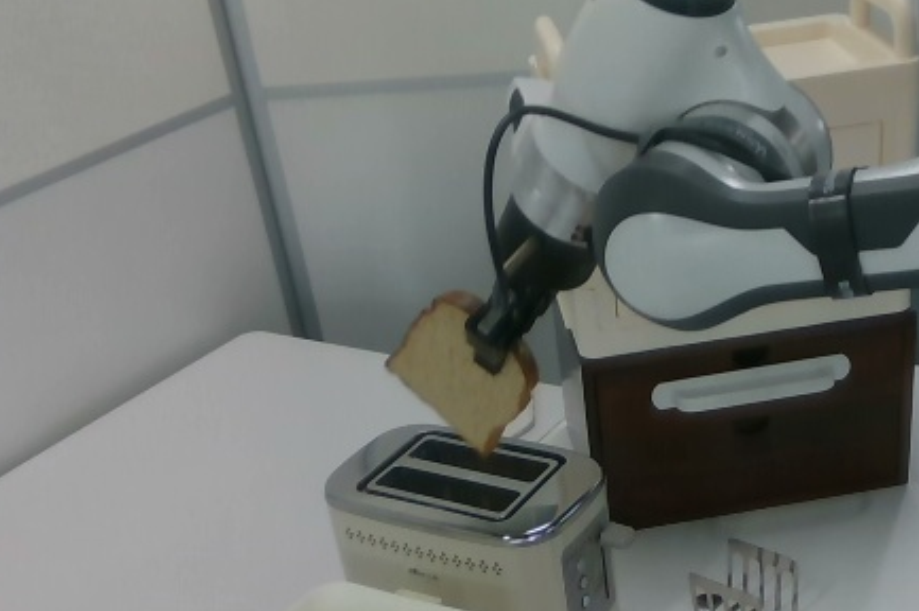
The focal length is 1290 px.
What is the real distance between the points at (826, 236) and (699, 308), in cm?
8.7
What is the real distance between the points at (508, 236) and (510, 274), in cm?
2.8
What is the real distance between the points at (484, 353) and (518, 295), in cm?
9.6
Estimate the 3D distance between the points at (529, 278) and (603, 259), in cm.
16.7
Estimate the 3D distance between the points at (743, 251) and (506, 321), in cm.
30.2
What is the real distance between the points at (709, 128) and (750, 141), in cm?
2.4
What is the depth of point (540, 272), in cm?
88.2
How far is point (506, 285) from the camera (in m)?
0.905
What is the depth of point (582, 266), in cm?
88.3
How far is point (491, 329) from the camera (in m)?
0.904
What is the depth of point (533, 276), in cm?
88.7
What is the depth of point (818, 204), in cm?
66.4
